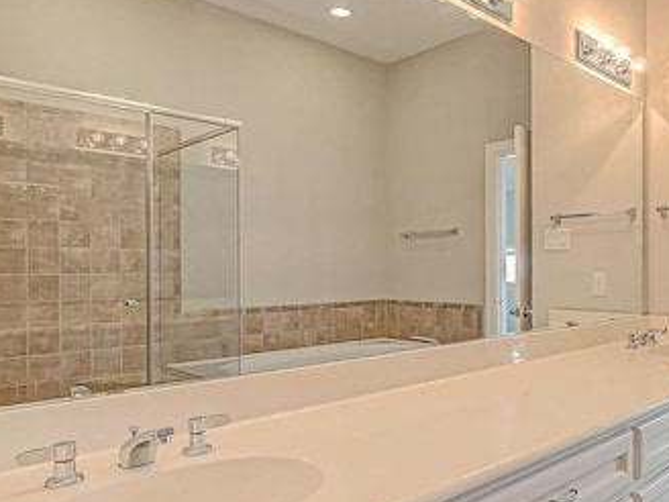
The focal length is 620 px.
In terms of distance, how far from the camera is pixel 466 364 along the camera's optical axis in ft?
6.20

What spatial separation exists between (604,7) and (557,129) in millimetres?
705

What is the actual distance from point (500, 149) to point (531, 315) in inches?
23.7

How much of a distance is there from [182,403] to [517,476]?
673 mm

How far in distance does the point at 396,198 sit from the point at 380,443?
2.44ft

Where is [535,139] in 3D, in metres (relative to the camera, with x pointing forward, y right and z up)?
(2.22, 0.75, 0.41)

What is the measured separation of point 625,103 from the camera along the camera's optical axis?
8.97 feet

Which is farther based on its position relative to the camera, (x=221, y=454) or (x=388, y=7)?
(x=388, y=7)

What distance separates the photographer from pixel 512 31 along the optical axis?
2.11m

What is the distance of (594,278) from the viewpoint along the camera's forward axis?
8.17ft

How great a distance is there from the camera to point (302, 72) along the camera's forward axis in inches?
61.5

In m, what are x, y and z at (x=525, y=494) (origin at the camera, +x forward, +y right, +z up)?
(1.09, 0.35, -0.45)

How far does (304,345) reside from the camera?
1.52 meters

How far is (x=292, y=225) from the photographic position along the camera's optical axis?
4.94 ft

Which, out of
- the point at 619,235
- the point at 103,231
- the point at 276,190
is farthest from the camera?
the point at 619,235

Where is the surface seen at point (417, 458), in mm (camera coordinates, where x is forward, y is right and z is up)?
(1088, 151, -374)

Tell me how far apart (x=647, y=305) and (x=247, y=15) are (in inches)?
88.1

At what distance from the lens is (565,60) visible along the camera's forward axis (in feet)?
7.74

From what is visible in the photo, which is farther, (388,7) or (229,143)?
(388,7)

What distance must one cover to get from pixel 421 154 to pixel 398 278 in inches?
14.6

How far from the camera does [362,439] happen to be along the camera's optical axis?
48.4 inches

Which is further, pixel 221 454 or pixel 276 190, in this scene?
pixel 276 190

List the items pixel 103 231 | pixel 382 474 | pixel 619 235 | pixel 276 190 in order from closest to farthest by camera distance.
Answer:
1. pixel 382 474
2. pixel 103 231
3. pixel 276 190
4. pixel 619 235
